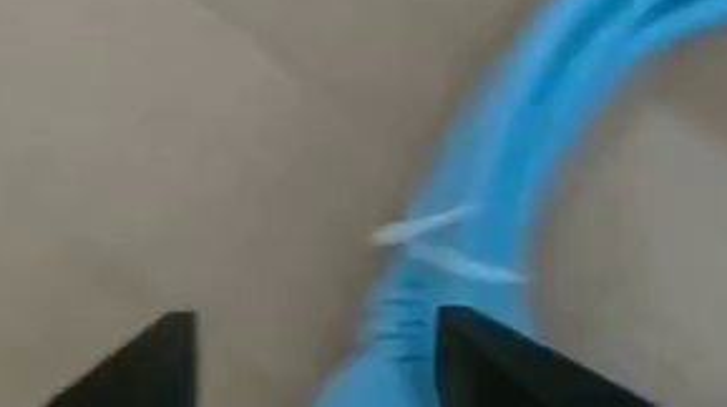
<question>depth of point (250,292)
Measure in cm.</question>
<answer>Roughly 14.3cm.</answer>
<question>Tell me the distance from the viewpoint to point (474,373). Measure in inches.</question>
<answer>Roughly 3.7in.</answer>
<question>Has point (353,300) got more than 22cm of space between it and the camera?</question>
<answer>No.</answer>
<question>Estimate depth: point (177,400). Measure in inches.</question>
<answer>Roughly 3.3in.</answer>
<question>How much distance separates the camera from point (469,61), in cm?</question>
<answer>Roughly 14.5cm.</answer>
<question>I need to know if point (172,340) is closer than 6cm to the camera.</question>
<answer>No.</answer>
